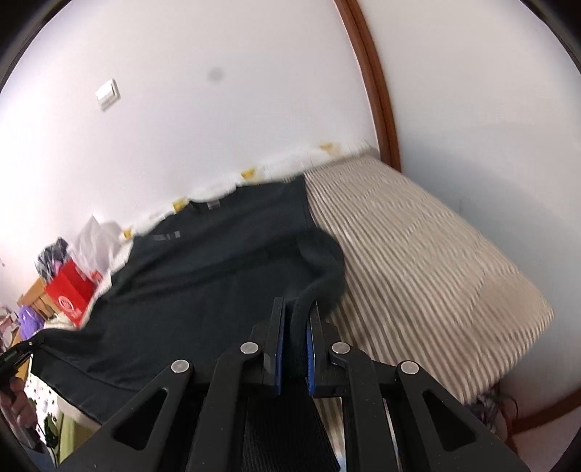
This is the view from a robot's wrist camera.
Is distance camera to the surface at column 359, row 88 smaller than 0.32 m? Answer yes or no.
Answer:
no
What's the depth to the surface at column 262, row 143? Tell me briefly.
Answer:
I'd estimate 0.648 m.
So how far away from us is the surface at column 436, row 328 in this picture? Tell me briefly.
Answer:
I'd say 0.181 m.
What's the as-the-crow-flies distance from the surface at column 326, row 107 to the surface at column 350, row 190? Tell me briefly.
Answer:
0.347 m
